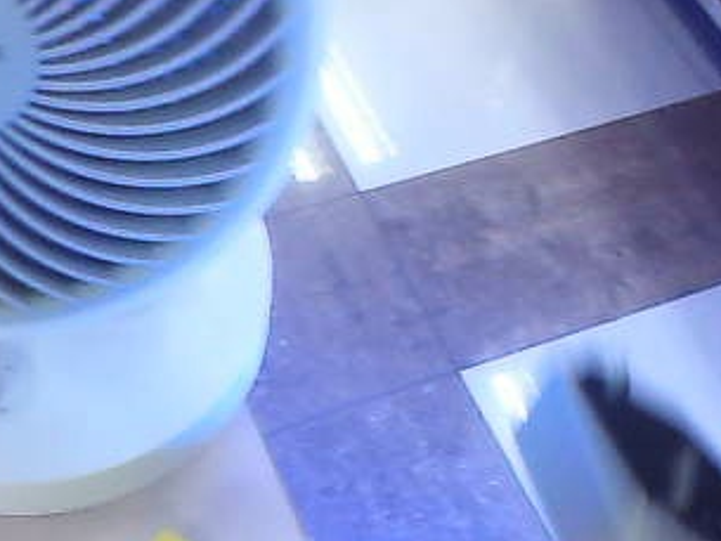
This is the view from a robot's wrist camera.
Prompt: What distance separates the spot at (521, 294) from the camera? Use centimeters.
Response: Estimated at 147.6 cm.

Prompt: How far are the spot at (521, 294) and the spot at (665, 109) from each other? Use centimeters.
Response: Just about 43.7 cm.

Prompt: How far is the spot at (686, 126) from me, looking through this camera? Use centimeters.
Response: Its depth is about 169.6 cm.

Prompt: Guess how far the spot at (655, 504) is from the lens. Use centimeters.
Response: 24.7 cm.

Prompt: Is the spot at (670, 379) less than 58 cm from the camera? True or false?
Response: false

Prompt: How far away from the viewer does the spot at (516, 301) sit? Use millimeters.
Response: 1467 mm.

